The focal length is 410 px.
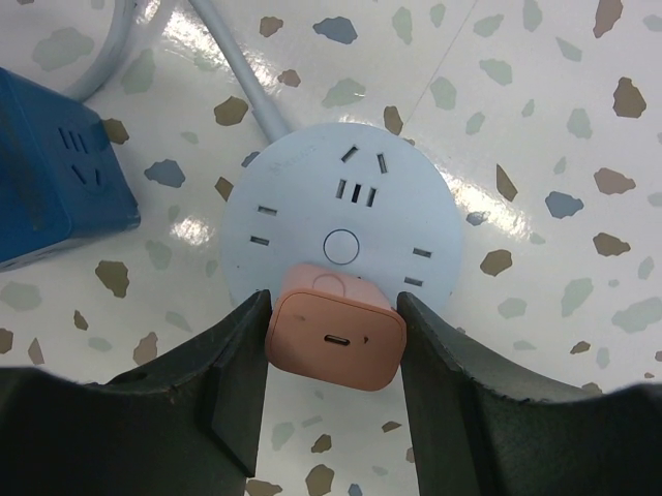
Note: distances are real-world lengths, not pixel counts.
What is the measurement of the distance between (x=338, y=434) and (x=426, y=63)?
187 mm

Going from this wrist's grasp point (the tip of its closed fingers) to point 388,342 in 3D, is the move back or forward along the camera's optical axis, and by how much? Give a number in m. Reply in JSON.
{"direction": "back", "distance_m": 0.025}

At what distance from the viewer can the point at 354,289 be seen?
0.139 metres

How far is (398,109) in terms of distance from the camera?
188 mm

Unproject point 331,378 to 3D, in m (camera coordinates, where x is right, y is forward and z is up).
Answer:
(-0.002, 0.124, -0.038)

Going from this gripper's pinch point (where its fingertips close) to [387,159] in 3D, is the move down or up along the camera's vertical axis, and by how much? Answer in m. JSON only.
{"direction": "up", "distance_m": 0.055}

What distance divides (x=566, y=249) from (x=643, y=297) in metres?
0.049

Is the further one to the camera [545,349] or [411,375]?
[545,349]

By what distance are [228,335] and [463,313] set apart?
13.6 cm

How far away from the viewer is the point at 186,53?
7.21 inches

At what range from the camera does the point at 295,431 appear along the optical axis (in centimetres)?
20.9

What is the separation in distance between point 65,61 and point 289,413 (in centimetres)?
19.7

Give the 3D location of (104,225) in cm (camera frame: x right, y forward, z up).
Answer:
(-9.1, 15.8, 1.1)

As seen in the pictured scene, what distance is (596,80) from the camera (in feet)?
0.618

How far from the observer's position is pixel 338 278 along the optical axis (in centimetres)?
14.9

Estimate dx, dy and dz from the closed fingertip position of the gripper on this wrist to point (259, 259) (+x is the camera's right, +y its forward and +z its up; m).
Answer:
(-0.031, 0.015, 0.016)

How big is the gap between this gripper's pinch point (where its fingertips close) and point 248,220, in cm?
4.9

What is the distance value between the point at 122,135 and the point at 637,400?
0.688 ft

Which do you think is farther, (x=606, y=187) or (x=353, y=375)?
(x=606, y=187)

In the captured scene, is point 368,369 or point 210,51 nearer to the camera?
point 368,369

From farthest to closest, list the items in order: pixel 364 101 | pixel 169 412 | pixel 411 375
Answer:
pixel 364 101, pixel 411 375, pixel 169 412

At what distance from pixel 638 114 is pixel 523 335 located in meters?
0.119

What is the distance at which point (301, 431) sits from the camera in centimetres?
20.9

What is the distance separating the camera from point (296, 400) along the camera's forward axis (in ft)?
0.677

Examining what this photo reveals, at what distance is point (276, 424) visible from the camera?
208 mm

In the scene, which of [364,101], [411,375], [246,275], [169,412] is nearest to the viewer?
[169,412]

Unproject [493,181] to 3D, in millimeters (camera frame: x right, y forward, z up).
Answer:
(74, 194, 35)
